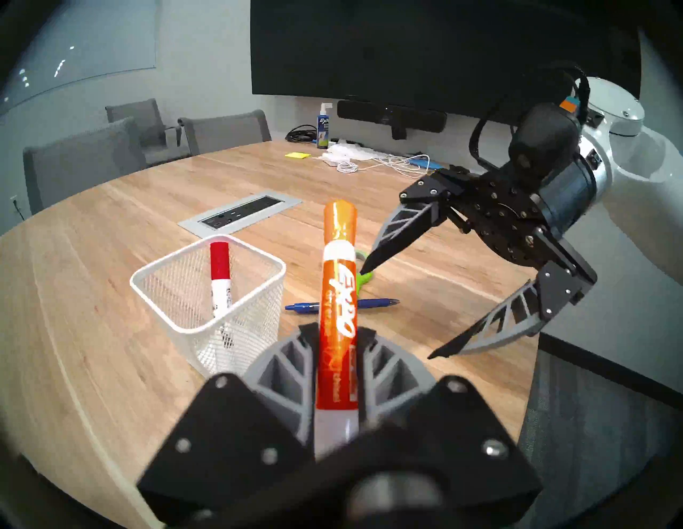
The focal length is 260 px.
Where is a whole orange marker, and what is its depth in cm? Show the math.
Location: (335, 289)
Endpoints: (320, 328), (357, 328)
Size in the image = 357 − 320 = 37 px
True size ≈ 1.6 cm
Depth = focal length × true size / size in the image = 260 × 1.6 / 37 = 11.2 cm
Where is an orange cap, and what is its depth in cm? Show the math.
Location: (340, 215)
Endpoints: (324, 221), (356, 222)
Size in the image = √((356 − 324)² + (222 − 221)²) = 32 px
True size ≈ 1.7 cm
Depth = focal length × true size / size in the image = 260 × 1.7 / 32 = 13.8 cm
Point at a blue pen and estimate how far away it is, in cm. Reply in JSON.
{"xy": [380, 302], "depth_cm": 32.0}
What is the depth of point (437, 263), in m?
0.431
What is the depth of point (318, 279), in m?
0.373
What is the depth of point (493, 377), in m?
0.257
